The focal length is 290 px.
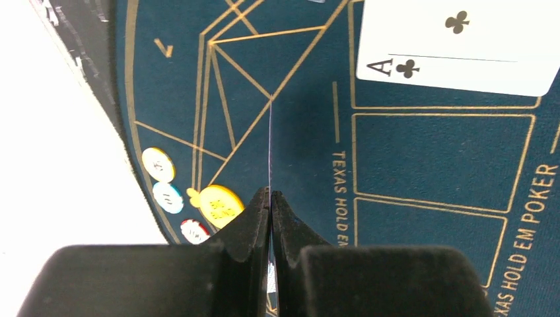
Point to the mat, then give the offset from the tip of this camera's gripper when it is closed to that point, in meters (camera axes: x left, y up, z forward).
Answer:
(422, 151), offset (-0.090, 0.023, 0.020)

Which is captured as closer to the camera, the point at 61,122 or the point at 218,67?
the point at 218,67

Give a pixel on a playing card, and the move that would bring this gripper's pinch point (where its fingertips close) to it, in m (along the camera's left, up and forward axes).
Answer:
[270,146], offset (0.001, 0.029, 0.069)

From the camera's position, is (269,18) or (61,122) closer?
(269,18)

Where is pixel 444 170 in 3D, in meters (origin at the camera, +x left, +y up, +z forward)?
(-0.101, -0.005, 0.168)

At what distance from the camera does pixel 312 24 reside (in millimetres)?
164

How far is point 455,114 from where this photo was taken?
0.153 meters

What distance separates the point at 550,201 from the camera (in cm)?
15.1

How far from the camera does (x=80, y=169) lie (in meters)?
0.361

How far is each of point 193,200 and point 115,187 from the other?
136 mm

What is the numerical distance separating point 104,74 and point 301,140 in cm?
20.5

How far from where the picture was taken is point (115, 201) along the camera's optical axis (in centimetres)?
37.9

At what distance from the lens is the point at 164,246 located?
0.111 ft

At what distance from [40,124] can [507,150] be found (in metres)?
0.445

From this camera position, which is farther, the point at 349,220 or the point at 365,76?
the point at 349,220

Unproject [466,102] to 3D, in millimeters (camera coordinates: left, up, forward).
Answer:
(-100, 31, 147)

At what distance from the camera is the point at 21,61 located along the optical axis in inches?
12.97

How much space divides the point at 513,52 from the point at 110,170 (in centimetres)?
38.4

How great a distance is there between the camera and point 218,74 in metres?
0.209
